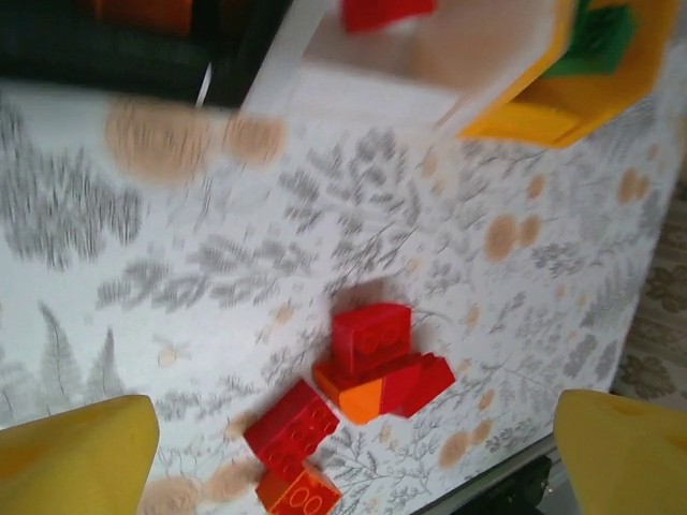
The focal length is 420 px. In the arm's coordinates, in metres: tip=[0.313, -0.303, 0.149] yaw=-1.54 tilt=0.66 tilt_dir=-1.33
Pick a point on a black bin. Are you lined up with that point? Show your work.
Black bin: pixel (96, 70)
Spot straight below the gripper: (183, 263)
Gap right in the image ≈ -0.026 m
Gap up in the image ≈ 0.078 m
Image right, in the arm's axes = (cos(yaw), sin(yaw)) = (cos(-1.54), sin(-1.54)) = (0.031, -1.000)
Image up, in the arm's axes = (-sin(yaw), cos(yaw)) = (1.000, 0.031)
Move = gap right × image right + gap up × image up = -0.026 × (0.031, -1.000) + 0.078 × (1.000, 0.031) = (0.077, 0.028) m
Target = tip + move = (0.313, -0.303) + (0.077, 0.028) = (0.390, -0.275) m
Length of the move = √(0.077² + 0.028²) = 0.082 m
Lined up (within 0.02 m)? 0.082 ≥ 0.02, so no
